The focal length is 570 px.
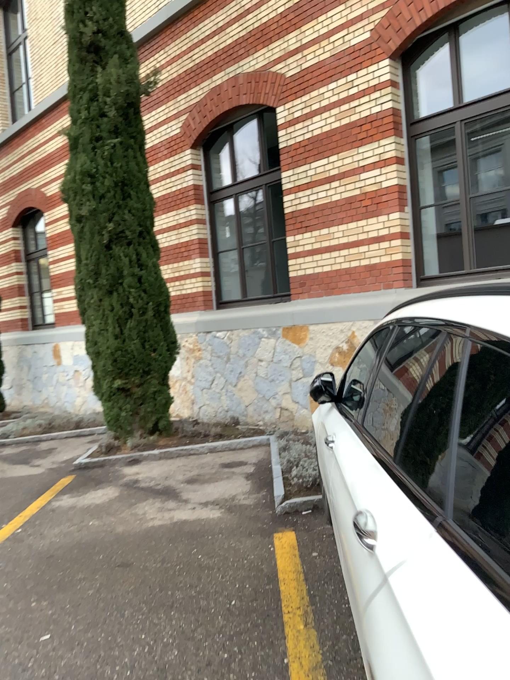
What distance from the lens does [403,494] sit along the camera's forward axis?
1.30 m

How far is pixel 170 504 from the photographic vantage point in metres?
4.78

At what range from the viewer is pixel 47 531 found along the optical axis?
14.6 ft

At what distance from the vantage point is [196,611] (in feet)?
9.66

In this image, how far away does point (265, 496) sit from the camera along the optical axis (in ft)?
15.6

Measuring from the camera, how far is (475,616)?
793 mm

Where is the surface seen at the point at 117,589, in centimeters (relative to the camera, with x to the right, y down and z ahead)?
(-79, 149, 329)

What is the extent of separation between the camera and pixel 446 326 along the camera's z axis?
1.37 metres

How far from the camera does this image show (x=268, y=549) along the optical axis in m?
3.63

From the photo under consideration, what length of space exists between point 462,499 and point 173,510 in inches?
154

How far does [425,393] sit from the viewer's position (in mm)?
1376

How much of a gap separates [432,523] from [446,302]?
0.69 m

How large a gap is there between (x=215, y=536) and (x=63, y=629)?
4.17 feet

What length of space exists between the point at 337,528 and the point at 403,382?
0.58 meters

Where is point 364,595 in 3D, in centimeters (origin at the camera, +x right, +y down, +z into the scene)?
(28, 67, 144)

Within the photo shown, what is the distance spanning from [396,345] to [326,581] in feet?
6.02

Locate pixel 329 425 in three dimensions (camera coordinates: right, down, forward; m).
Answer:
(0.33, 0.41, 2.51)
